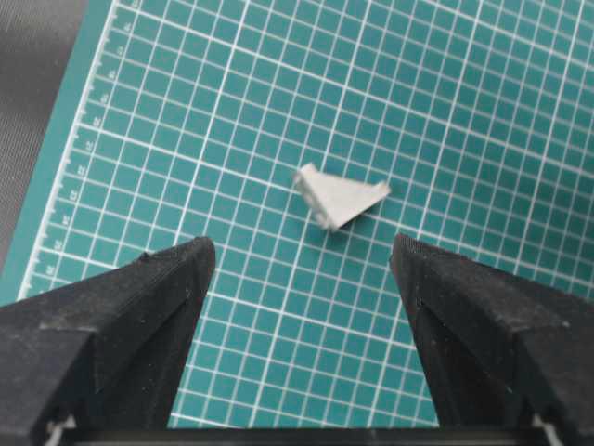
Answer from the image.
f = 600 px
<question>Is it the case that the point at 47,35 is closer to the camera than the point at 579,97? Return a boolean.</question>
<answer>true</answer>
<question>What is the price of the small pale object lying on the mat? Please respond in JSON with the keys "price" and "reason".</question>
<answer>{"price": null, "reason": "The price cannot be determined from the photo."}</answer>
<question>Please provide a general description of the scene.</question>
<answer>A small, pale, angular object rests on a green surface marked with a grid of white lines and numbers along one side. Two dark gripper fingers extend into view from the lower corners, and a dark grey surface is visible at the upper left.</answer>
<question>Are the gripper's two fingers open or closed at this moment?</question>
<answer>The two fingers are open, with a clear gap between them.</answer>
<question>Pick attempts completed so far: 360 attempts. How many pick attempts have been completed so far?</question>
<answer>360 attempts.</answer>
